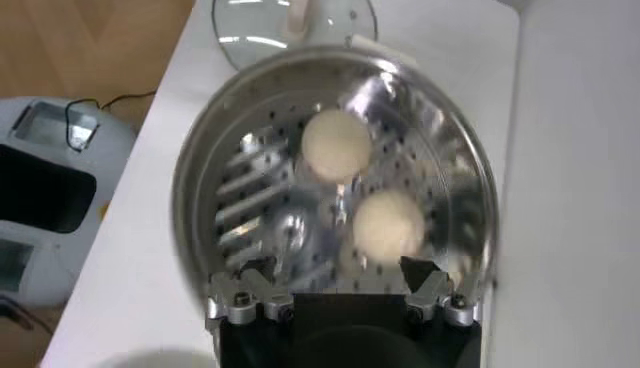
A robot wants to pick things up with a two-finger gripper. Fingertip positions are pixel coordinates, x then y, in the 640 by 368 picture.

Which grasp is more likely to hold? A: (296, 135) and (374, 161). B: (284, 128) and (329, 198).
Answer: A

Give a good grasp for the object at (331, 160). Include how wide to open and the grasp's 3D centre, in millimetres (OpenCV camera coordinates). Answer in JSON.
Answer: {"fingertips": [[300, 124], [369, 172]], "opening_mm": 90, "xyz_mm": [12, -39, 353]}

